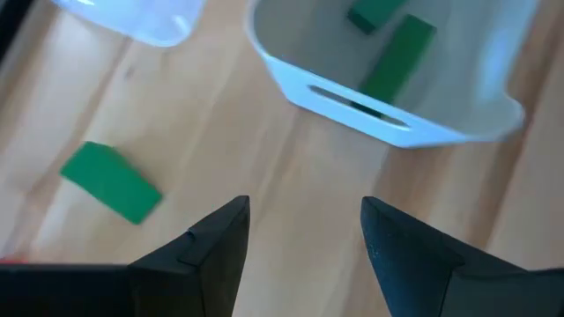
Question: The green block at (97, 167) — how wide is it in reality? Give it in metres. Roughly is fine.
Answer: approx. 0.03 m

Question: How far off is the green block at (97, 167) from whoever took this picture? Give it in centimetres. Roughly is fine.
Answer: approx. 20 cm

